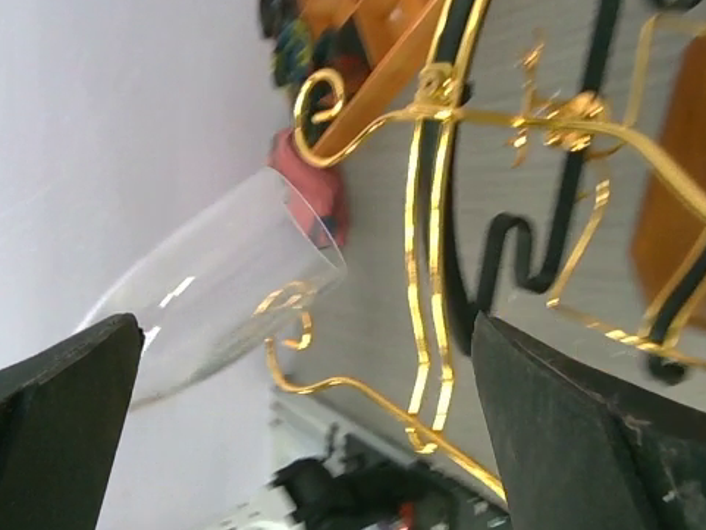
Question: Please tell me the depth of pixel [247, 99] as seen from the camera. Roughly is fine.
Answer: 0.86 m

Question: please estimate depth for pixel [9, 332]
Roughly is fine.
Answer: 0.71 m

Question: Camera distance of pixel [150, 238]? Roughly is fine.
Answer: 0.80 m

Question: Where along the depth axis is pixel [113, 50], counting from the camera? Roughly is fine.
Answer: 0.74 m

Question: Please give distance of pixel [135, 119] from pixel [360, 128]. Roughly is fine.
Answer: 0.31 m

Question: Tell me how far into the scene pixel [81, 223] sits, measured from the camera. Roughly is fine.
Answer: 0.74 m

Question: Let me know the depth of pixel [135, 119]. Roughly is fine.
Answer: 0.77 m

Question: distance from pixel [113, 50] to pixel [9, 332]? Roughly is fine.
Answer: 0.39 m

